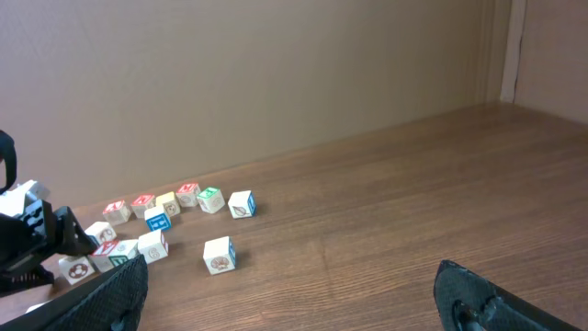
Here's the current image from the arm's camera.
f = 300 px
With the gripper as reference, the pale cream cube at (153, 247) sits to the left.
The lateral shift required before the jaws line up with the blue-lettered cube at (219, 256) is 3.4 in left.
The distance from the fingertips to the blue-faced cube at (158, 221) is 16.8 in.
Counting only the direction the gripper points, the pale cream cube at (153, 247) is ahead of the jaw tips by 9.5 in.
